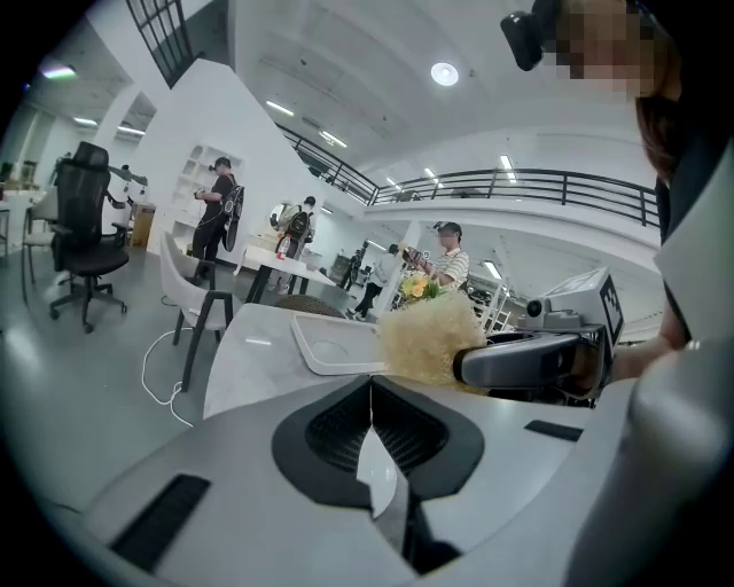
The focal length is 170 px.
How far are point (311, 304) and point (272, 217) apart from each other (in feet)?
8.62

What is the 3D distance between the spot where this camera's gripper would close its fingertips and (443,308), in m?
0.06

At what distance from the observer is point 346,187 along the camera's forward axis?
4.49m

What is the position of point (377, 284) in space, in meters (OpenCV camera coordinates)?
(0.173, -0.112, 2.883)

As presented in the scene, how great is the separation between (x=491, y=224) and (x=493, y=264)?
135.1 centimetres

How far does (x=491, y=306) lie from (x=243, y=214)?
13.233 feet

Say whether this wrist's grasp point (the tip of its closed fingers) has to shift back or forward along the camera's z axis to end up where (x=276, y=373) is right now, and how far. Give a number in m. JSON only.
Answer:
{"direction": "forward", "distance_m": 0.162}

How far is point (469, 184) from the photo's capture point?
264.5 centimetres

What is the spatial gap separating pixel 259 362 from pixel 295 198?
339.0cm

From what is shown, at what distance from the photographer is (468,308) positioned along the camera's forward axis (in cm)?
10.6

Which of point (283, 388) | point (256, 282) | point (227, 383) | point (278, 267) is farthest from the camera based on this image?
point (256, 282)

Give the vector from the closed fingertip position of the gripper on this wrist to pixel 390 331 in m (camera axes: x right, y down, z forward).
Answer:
(0.009, -0.024, 0.012)

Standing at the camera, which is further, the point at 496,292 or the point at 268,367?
the point at 496,292

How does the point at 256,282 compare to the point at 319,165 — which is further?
the point at 319,165

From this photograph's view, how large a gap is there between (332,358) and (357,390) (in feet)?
1.08

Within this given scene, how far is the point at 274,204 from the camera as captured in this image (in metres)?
2.65

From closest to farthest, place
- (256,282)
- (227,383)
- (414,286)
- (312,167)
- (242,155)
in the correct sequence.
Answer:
(227,383), (414,286), (256,282), (242,155), (312,167)

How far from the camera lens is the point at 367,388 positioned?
9.7cm

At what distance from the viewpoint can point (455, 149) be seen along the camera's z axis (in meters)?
2.30

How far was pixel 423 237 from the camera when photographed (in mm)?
3745

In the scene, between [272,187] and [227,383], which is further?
[272,187]

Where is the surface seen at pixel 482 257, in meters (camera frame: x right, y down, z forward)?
(2.593, -0.774, 3.460)

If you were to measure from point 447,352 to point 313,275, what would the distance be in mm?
1336

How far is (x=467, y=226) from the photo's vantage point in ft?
9.12

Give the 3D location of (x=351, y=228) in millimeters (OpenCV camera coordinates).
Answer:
(-467, -1836, 4859)

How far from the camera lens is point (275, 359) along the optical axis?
0.998 feet

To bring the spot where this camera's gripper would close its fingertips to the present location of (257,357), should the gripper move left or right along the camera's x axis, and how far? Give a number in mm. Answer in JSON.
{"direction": "left", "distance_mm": 216}
